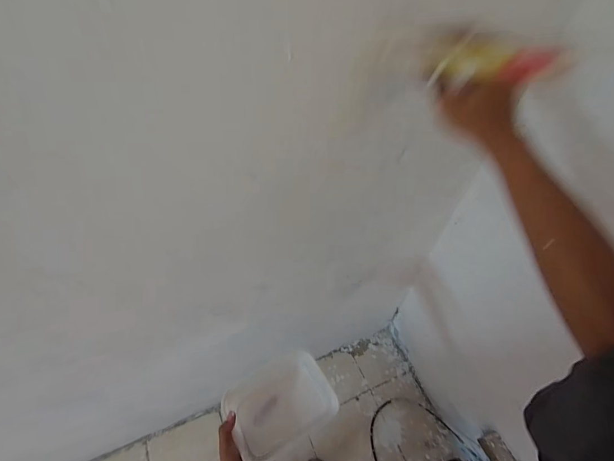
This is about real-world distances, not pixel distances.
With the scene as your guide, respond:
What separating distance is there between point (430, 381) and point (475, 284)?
0.691 metres

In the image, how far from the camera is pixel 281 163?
1.448 ft

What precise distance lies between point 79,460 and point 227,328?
1.098 metres

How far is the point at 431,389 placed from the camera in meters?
1.300

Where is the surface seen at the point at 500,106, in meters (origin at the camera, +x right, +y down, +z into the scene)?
(0.178, -0.116, 0.311)

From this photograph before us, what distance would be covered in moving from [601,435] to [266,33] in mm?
467

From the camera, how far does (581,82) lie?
40.9 cm

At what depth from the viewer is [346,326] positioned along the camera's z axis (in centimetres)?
145.6

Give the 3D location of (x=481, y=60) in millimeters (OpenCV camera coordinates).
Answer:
(156, -154, 302)

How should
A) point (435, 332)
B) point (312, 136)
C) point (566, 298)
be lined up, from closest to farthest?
point (566, 298) < point (312, 136) < point (435, 332)

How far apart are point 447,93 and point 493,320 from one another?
0.609 meters

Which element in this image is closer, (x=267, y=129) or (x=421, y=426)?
(x=267, y=129)

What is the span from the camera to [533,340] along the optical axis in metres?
0.670

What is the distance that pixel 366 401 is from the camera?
4.414 ft

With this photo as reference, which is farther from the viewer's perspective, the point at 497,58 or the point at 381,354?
the point at 381,354

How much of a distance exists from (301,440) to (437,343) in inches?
25.71

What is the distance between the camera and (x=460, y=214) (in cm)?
78.5

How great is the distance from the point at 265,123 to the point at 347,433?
130.6 centimetres

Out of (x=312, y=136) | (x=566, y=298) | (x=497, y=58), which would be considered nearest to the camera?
(x=497, y=58)

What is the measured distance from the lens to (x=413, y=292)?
112.3 cm

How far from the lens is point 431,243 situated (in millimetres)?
874

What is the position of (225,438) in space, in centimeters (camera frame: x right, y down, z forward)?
(-12.4, 31.4, 48.1)

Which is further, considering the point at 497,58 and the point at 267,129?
the point at 267,129
